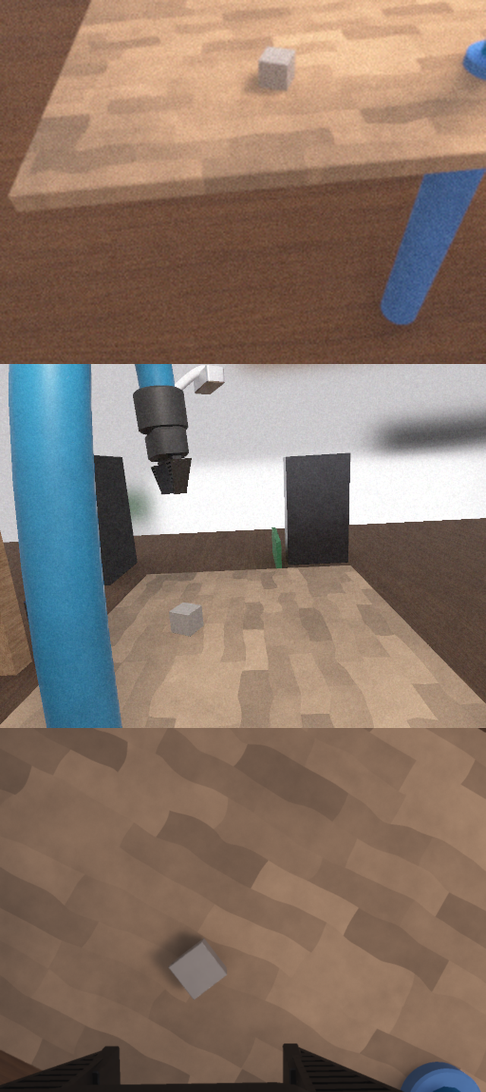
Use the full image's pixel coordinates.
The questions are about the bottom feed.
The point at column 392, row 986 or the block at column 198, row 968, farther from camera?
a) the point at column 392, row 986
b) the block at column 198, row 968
a

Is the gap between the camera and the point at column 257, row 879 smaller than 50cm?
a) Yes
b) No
a

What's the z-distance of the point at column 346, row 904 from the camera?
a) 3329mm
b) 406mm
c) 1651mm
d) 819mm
b

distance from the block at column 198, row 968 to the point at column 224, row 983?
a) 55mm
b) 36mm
a

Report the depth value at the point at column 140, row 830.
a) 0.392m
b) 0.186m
a

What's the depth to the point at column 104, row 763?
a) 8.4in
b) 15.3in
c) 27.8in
b

